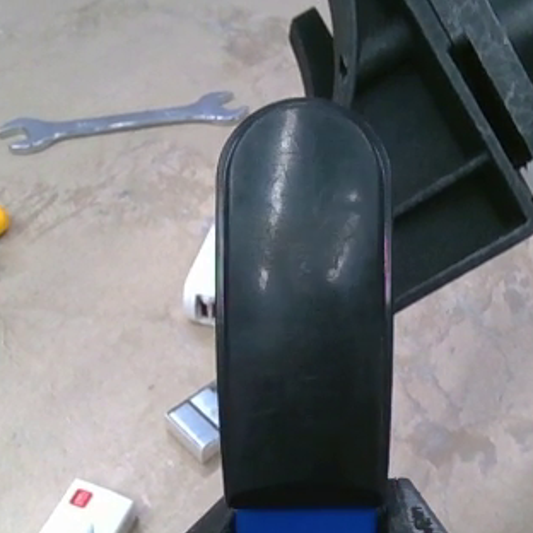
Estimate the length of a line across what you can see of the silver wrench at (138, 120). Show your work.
Actual size ~ 16.7 cm
Edges: (2, 139), (239, 107)
Size in pixels = sqrt((239 - 2)**2 + (139 - 107)**2) = 239 px
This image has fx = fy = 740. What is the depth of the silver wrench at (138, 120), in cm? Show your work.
Distance = focal length * actual size / size in pixels = 740 * 16.7 / 239 = 51.7 cm
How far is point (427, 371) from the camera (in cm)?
42.7
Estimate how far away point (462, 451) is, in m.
0.397
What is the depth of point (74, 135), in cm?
51.0
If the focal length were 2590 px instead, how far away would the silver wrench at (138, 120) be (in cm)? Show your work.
Distance = focal length * actual size / size in pixels = 2590 * 16.7 / 239 = 181.0 cm
